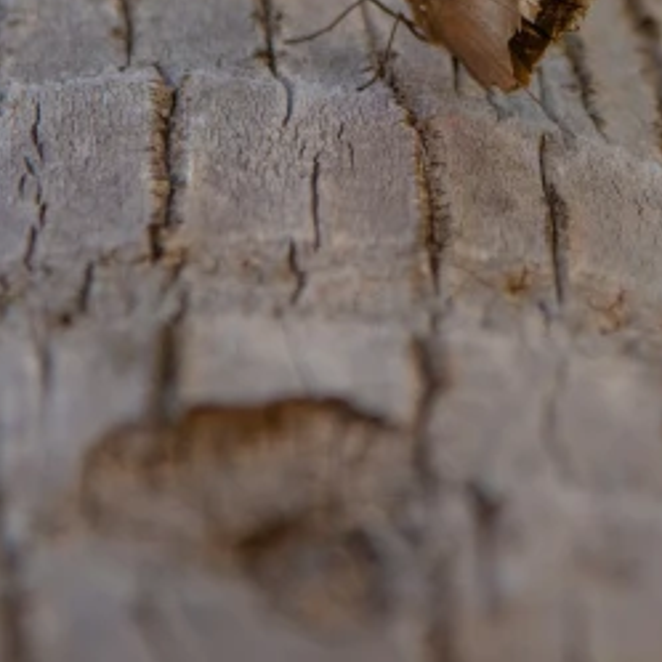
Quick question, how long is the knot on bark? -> approximately 3.5 centimetres
